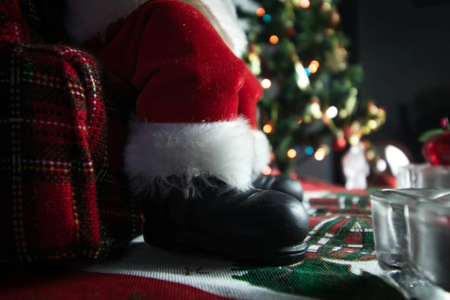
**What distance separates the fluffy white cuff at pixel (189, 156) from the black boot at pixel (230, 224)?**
39 millimetres

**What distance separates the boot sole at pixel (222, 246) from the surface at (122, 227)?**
53 millimetres

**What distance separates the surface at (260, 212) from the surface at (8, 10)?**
154 millimetres

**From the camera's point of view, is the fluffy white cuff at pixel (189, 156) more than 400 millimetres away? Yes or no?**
no

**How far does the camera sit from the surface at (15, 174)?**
166 millimetres

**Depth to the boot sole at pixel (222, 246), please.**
194 millimetres

